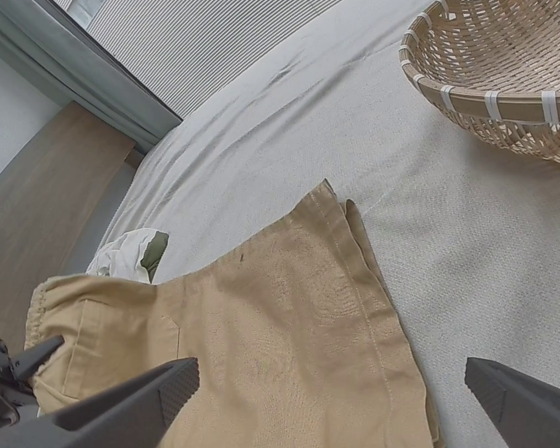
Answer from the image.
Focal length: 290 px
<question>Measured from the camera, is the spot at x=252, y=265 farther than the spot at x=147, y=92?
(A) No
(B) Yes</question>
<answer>A</answer>
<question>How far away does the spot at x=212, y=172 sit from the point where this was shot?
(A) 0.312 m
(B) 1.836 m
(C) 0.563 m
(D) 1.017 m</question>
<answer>C</answer>
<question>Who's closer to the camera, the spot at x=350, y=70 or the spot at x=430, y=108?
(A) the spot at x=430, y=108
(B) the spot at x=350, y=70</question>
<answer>A</answer>
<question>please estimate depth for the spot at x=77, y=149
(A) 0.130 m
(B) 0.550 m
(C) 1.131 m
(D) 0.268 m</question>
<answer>C</answer>
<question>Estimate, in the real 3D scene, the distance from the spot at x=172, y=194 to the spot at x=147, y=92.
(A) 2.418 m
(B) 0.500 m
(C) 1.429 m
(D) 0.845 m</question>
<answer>D</answer>
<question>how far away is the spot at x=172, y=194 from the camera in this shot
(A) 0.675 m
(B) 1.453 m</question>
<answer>A</answer>
